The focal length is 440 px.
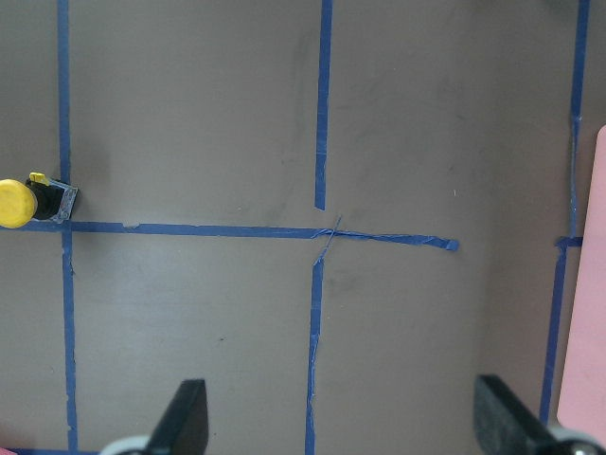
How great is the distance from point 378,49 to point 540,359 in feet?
1.109

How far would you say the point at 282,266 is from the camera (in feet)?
1.391

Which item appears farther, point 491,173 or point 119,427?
point 119,427

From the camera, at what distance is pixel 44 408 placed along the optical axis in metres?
0.441

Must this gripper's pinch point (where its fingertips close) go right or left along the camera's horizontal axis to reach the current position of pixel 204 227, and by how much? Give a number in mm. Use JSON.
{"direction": "left", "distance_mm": 108}

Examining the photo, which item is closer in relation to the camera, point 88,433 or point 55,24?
point 55,24

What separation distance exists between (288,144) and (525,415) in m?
0.329

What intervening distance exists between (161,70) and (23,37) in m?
0.130

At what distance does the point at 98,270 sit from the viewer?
425 mm

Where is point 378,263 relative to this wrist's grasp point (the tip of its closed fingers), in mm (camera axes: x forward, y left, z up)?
(263, -59, 25)

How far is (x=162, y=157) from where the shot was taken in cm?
41.2

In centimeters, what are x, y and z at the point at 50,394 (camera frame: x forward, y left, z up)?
(43.9, 25.4, -16.6)

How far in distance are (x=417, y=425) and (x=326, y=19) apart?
40.1 cm

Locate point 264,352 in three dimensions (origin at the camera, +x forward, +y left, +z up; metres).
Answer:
(0.434, 0.039, -0.121)

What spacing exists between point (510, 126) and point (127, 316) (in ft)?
1.338

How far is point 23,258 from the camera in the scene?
424 millimetres

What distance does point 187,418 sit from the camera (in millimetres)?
124

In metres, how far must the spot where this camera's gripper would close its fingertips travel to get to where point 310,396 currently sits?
0.299

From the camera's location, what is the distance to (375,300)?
1.403ft

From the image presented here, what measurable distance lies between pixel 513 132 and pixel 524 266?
0.421ft

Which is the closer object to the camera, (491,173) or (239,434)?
(491,173)

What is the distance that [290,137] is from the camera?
0.410 meters

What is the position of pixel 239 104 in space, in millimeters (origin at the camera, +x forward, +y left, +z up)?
(407, 60, 115)

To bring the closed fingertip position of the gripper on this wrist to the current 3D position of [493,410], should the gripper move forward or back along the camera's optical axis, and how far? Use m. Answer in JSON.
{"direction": "back", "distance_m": 0.031}

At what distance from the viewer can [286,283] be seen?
0.426m
